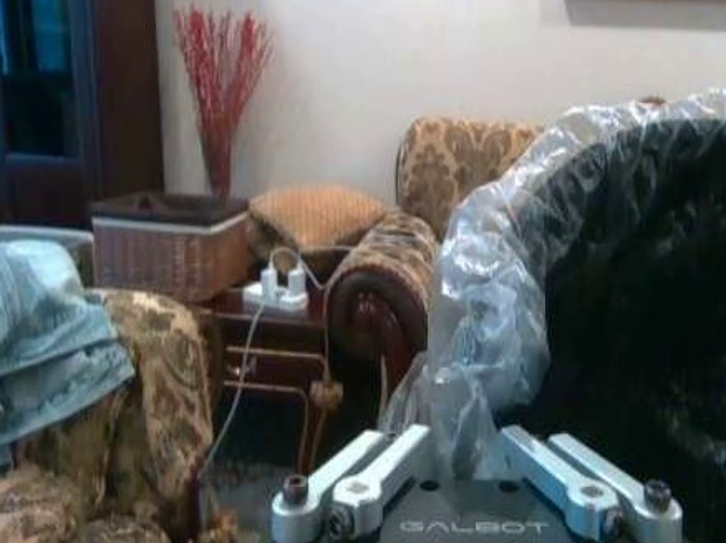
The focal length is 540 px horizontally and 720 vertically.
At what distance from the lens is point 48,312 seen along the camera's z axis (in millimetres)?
1088

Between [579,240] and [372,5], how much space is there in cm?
226.7

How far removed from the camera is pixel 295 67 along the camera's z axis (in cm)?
242.7

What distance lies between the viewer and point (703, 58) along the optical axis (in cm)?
206.4

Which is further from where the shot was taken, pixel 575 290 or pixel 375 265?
pixel 375 265

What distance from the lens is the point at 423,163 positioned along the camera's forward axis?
6.797 ft

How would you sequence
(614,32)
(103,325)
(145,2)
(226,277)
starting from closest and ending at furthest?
(103,325)
(226,277)
(614,32)
(145,2)

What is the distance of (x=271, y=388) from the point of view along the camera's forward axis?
1.779 m

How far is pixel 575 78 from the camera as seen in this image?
7.179 feet

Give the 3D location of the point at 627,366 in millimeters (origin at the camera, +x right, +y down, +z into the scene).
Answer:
(129, 35, 250)

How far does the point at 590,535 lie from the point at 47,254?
1257mm

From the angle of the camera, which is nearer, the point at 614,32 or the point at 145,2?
the point at 614,32

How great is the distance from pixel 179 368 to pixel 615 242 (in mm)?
1077

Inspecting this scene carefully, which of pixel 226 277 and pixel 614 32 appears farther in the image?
pixel 614 32

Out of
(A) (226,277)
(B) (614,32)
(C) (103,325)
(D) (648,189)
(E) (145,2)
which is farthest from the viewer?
(E) (145,2)

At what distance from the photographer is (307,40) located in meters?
2.397

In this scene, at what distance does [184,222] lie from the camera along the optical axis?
1786mm

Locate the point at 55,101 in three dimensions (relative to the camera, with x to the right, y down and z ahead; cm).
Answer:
(-121.7, -51.4, 228.0)

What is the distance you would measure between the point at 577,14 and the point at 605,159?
2234 mm

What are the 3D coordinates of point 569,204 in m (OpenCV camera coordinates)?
(0.083, -0.020, 0.208)

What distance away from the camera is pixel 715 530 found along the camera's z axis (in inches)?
9.34

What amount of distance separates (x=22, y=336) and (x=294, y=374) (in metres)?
0.823

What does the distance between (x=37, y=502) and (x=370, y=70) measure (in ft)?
5.845
